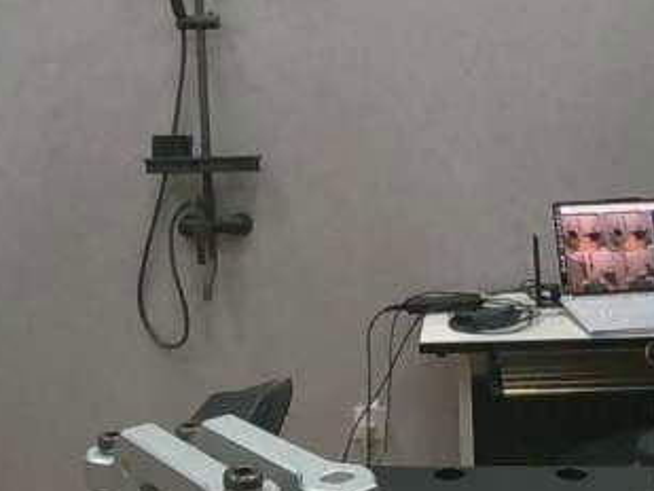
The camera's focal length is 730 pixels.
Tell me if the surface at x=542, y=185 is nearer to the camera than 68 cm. no
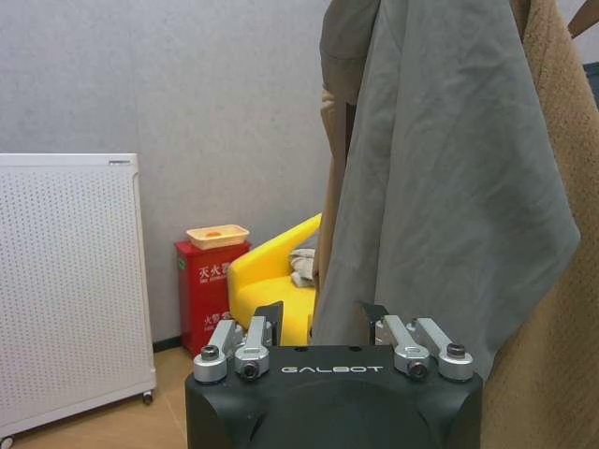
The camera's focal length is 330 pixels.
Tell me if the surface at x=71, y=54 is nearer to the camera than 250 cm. yes
